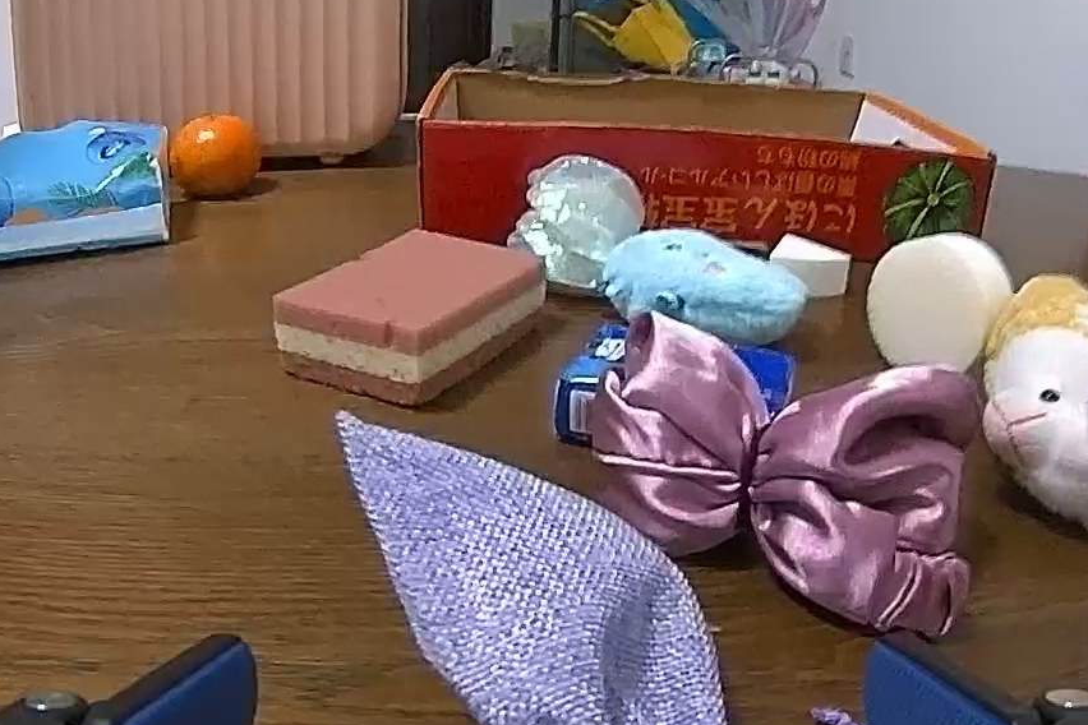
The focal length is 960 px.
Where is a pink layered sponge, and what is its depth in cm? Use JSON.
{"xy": [410, 314], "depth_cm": 34.5}
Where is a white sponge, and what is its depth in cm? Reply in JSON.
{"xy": [940, 295], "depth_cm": 36.7}
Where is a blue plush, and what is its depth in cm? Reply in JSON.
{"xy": [704, 282], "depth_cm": 38.6}
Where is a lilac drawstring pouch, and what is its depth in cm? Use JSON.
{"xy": [557, 640], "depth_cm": 16.9}
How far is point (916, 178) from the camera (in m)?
0.51
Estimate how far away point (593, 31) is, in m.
2.90
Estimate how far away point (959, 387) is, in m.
0.24
